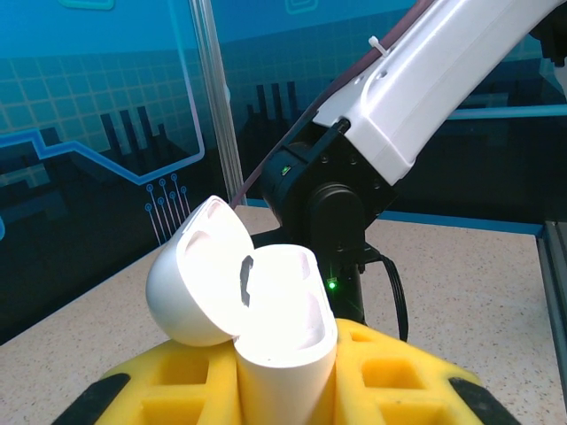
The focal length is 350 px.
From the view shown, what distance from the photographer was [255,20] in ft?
2.56

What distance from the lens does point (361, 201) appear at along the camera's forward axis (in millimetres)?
190

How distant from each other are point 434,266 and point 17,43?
2.466 ft

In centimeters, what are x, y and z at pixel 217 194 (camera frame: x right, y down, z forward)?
(-18.3, -4.9, 95.9)

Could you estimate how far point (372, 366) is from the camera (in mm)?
68

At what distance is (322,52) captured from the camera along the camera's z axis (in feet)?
2.42

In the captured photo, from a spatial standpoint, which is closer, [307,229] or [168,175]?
[307,229]

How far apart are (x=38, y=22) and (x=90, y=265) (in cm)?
42.6

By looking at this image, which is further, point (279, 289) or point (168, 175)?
point (168, 175)

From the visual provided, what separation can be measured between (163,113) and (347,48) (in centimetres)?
42.7

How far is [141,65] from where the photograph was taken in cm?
71.8

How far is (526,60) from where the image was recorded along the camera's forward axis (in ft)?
1.89

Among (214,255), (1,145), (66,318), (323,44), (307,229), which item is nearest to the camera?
(214,255)

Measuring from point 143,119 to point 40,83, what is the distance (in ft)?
0.66

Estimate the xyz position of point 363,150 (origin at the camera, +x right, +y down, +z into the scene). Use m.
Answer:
(0.045, -0.035, 0.195)

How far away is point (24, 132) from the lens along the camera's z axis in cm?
54.9

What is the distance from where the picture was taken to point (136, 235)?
0.75m

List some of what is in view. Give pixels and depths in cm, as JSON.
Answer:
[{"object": "charging case", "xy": [280, 336], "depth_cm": 7.2}]
